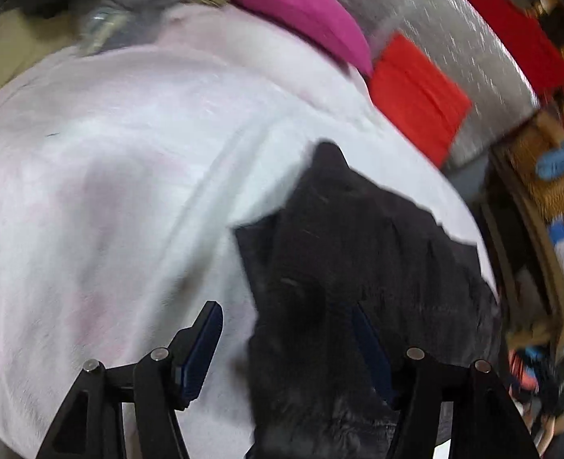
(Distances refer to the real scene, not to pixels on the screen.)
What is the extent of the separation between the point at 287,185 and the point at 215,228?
9.7 centimetres

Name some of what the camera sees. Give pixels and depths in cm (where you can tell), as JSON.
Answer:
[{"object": "folded black quilted jacket", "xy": [352, 286]}, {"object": "white textured bedspread", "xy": [106, 186], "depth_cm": 15.6}]

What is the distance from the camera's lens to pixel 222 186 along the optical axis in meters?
0.208

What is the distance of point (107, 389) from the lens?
0.170 feet

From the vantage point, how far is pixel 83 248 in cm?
13.0

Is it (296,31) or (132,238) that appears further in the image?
(296,31)

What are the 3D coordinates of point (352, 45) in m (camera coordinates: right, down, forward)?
(0.128, -0.344, 0.354)

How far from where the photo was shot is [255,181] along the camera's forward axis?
0.761ft

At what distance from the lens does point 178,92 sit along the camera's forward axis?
24.9 cm

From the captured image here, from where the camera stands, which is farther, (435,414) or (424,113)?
(424,113)

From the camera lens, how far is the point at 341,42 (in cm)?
35.0

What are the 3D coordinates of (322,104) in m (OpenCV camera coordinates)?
(0.075, -0.236, 0.420)

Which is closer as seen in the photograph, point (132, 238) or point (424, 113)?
point (132, 238)

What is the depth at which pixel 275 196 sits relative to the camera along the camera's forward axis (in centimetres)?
23.5

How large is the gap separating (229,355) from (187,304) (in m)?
0.043

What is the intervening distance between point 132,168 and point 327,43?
413mm

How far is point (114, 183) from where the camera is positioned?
16.1cm

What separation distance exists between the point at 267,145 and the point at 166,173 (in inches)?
5.00
